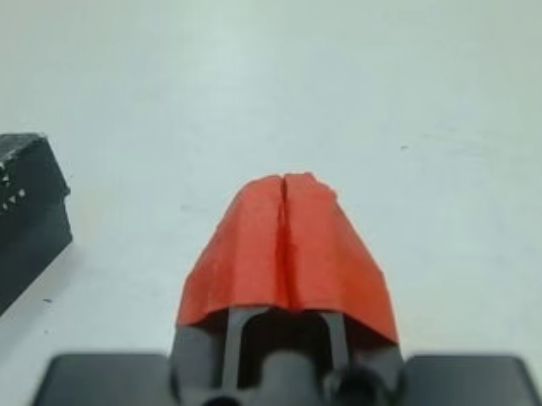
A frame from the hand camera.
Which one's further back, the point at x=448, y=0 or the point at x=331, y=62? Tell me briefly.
The farther one is the point at x=448, y=0.
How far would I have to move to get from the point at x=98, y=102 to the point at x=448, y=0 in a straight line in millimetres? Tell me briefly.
They're about 371 mm apart.
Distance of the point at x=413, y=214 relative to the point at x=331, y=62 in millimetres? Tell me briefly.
That's roughly 178 mm.
